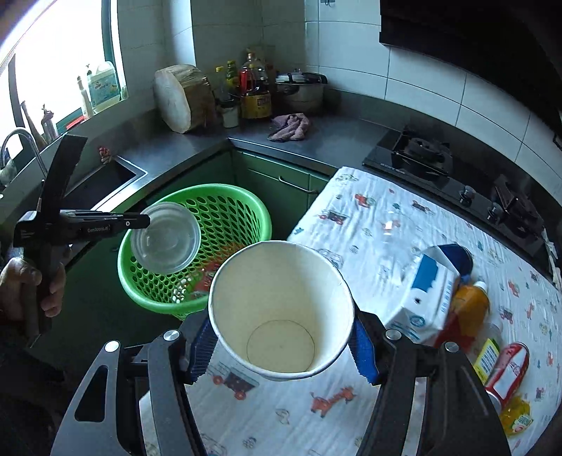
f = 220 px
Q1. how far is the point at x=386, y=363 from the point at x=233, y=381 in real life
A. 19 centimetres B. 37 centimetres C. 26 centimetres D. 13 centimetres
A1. A

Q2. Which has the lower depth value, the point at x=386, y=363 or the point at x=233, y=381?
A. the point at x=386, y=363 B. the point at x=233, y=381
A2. A

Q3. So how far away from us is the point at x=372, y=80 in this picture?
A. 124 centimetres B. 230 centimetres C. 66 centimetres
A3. C

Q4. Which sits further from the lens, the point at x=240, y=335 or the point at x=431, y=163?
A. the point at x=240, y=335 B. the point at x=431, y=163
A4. B

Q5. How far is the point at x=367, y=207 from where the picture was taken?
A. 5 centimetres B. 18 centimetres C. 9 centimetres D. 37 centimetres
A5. D

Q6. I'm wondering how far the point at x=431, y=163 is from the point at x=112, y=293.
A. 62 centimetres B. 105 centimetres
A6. B

